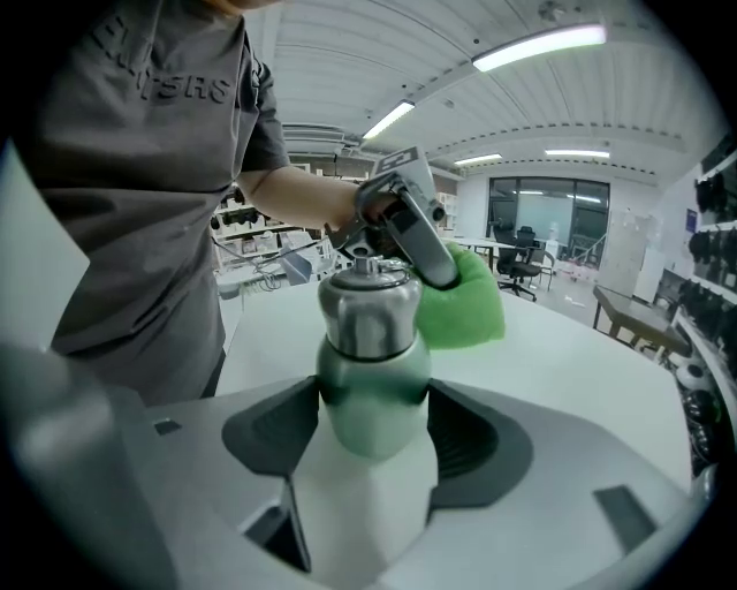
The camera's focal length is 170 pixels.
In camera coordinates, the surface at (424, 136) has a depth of 293cm.
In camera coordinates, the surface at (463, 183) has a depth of 482cm.
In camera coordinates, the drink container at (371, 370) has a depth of 7cm.
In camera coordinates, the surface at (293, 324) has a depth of 30cm.
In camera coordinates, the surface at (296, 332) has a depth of 28cm.
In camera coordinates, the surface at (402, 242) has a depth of 14cm.
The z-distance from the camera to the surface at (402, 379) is 8cm.
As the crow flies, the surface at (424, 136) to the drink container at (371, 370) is 466cm.
